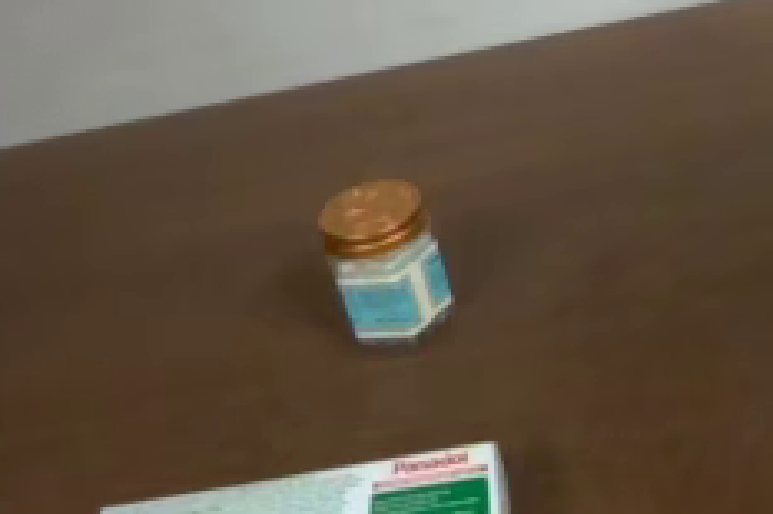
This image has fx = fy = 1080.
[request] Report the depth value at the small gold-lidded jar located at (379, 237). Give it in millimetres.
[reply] I'd estimate 387 millimetres.
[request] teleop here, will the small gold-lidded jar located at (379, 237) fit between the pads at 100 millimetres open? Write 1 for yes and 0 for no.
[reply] 1
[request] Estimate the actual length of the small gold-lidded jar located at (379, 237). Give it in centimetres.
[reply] around 6.1 centimetres
